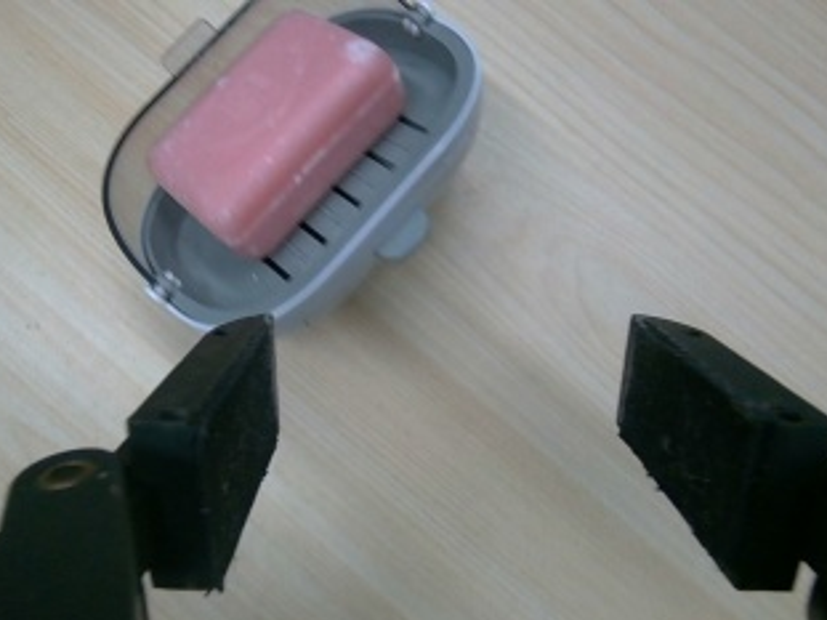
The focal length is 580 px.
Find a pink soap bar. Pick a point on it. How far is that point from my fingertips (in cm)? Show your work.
Where the fingertips would meet: pixel (446, 352), depth ≈ 11.2 cm
Pink soap bar: pixel (267, 139), depth ≈ 17.6 cm
Forward = object depth − fingertip depth = 17.6 − 11.2 = 6.4 cm
Right of the fingertips ≈ -5.0 cm
Down from the fingertips ≈ -6.1 cm
Total distance = √(forward² + right² + down²) = √(6.4² + (-5.0)² + (-6.1)²) = 10.2 cm
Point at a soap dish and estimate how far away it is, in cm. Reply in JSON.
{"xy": [365, 227], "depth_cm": 17.6}
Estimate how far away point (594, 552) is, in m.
0.223
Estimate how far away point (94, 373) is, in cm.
22.6
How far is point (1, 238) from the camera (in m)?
0.231
